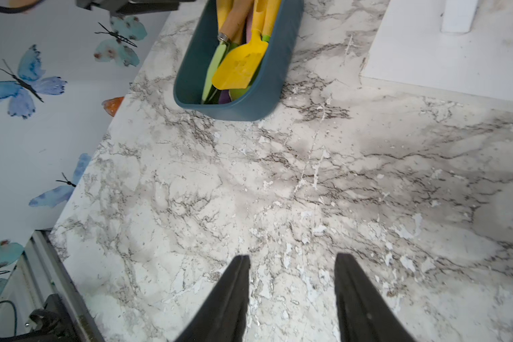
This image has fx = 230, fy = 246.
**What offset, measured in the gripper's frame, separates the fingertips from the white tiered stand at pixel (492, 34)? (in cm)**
Right: 19.3 cm; up: 7.6 cm; forward: 17.2 cm.

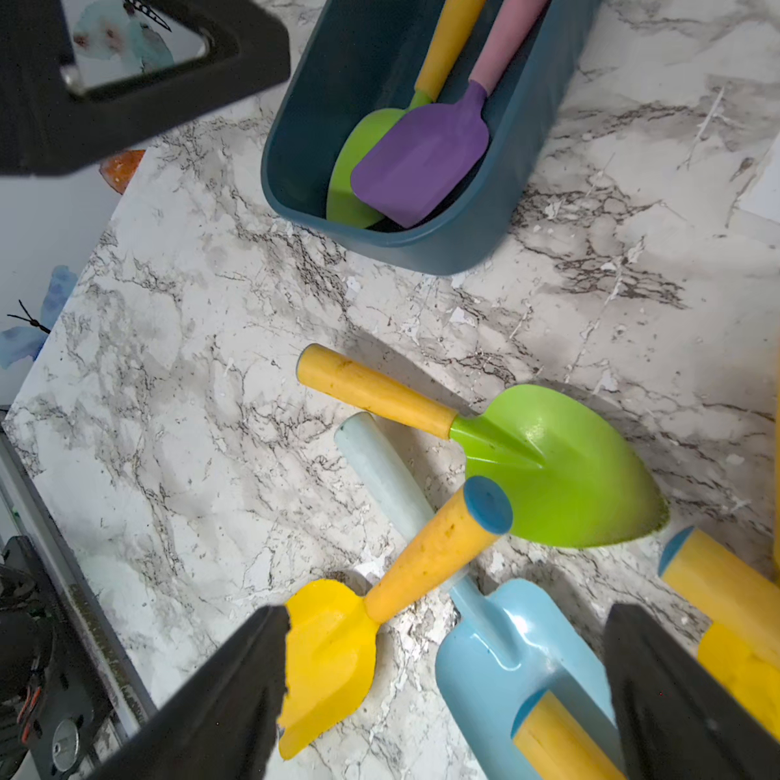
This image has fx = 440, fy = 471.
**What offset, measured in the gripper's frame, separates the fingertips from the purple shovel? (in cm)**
Left: 0.3 cm; up: 9.2 cm; forward: 23.8 cm.

